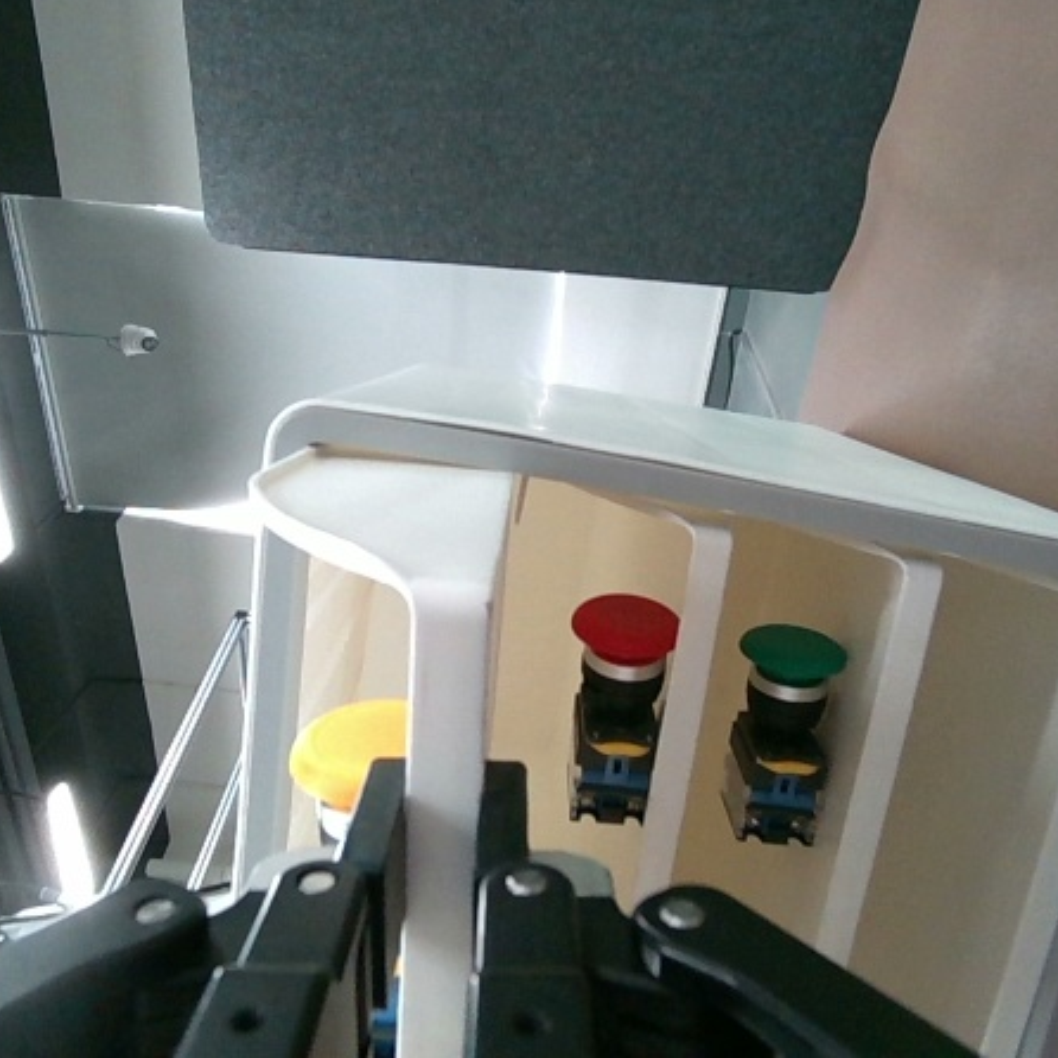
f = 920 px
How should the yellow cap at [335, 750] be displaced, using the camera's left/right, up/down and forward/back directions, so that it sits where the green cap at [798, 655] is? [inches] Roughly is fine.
right 6 / up 0 / forward 3

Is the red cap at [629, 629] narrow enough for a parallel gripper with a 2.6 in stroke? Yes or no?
Yes.

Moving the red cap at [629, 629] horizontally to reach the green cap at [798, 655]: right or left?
right

